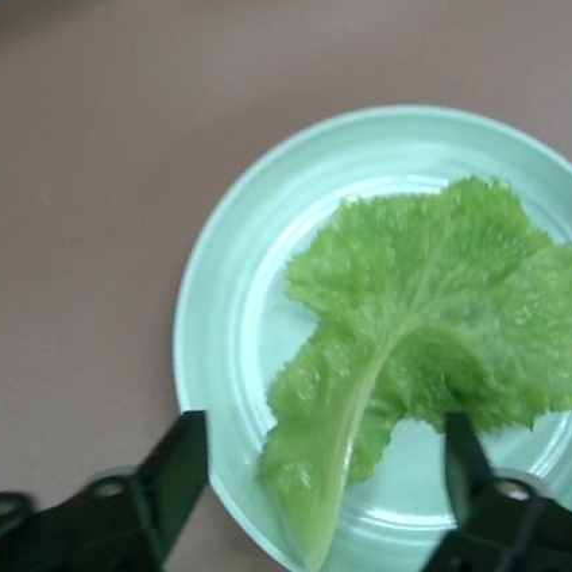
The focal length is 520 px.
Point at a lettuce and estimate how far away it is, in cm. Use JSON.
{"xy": [451, 308], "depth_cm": 21.1}
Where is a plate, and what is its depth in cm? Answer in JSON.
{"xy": [238, 328], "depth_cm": 21.6}
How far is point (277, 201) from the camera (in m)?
0.229
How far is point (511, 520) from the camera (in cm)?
10.1
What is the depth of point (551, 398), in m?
0.205
